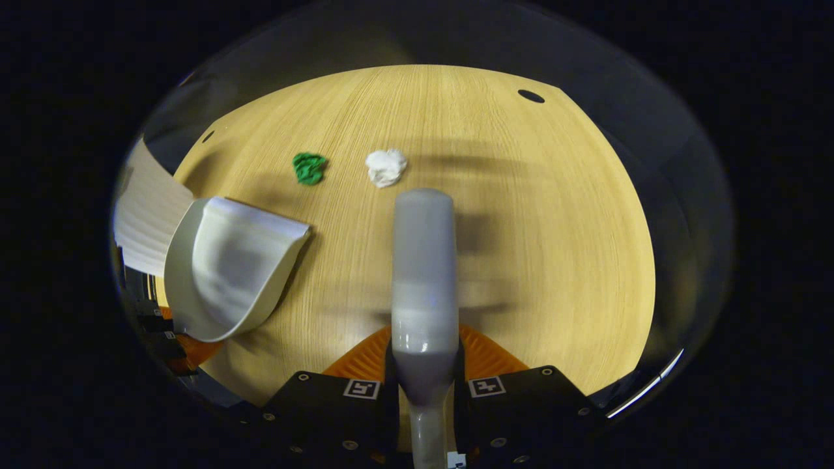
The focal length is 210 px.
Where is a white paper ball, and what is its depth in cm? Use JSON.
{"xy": [386, 167], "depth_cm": 17.4}
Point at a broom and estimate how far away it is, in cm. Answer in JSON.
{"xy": [423, 260], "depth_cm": 11.5}
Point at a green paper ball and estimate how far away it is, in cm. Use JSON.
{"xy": [309, 167], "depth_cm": 18.1}
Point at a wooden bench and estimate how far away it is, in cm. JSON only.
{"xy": [534, 215], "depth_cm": 18.0}
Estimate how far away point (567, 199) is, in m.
0.185
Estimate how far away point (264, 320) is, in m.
0.149
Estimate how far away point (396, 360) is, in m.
0.102
